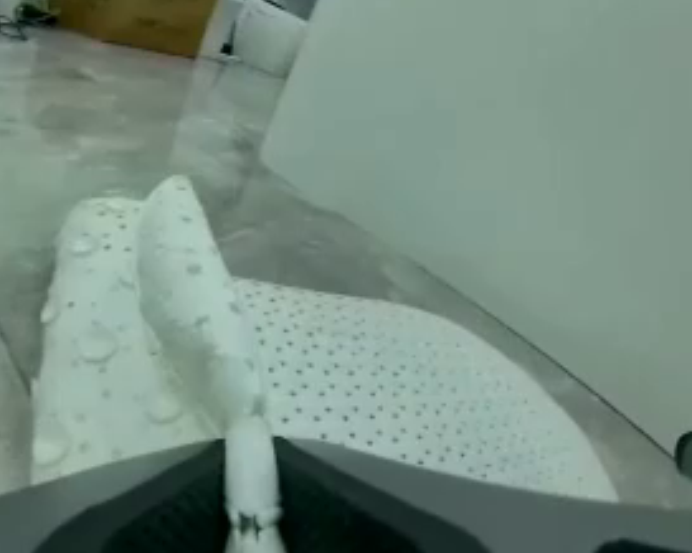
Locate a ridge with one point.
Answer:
[166, 295]

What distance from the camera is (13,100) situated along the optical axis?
423 mm

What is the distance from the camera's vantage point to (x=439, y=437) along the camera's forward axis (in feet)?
0.84

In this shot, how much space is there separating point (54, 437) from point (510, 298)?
54.2 centimetres

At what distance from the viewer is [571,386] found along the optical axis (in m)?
0.50

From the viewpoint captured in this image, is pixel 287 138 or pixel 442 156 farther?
pixel 287 138

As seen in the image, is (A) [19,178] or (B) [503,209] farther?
(B) [503,209]

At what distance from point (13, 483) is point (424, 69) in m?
0.60

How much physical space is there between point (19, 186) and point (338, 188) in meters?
0.44

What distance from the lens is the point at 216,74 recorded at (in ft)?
4.77

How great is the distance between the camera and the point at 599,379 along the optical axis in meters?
0.51

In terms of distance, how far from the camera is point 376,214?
584 mm

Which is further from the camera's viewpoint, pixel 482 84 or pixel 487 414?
pixel 482 84

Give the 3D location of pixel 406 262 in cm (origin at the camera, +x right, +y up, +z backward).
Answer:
(8.8, 2.0, -56.2)

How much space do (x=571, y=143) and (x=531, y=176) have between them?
6.6 cm

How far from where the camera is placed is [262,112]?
1076 mm

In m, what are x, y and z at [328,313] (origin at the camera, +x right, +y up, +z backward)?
(-0.014, -0.030, -0.313)

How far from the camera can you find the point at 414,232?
56.8cm
